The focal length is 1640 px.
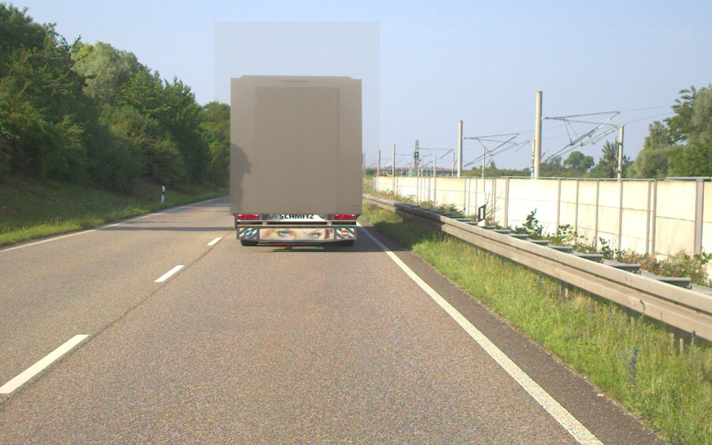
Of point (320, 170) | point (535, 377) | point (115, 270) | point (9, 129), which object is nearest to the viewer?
point (535, 377)

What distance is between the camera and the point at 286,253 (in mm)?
30268

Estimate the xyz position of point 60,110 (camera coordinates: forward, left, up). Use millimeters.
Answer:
(75717, 13725, 5165)

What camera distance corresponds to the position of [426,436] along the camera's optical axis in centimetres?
956

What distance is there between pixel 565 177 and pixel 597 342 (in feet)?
207

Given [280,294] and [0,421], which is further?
[280,294]

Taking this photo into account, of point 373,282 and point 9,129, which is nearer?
point 373,282

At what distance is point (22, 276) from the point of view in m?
23.0

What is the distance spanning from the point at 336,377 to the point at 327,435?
2763mm

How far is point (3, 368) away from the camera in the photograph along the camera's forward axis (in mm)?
12459

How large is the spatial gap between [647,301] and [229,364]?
345cm

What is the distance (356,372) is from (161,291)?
847cm

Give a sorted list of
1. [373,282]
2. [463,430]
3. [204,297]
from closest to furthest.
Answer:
[463,430]
[204,297]
[373,282]

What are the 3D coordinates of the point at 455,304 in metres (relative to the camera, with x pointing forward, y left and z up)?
(18.89, -1.15, -0.94)

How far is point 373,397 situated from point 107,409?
5.91 feet

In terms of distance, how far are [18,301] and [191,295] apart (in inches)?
88.2

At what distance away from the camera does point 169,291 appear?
20.7m

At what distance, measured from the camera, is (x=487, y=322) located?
54.8 feet

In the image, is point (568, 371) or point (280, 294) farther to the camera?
point (280, 294)

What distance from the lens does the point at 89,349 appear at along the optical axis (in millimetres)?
13937

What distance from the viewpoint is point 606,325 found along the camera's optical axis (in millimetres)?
14651

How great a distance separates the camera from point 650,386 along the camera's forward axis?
10.3 m

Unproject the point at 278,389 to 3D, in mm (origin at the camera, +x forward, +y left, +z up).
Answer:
(11528, 547, -1167)
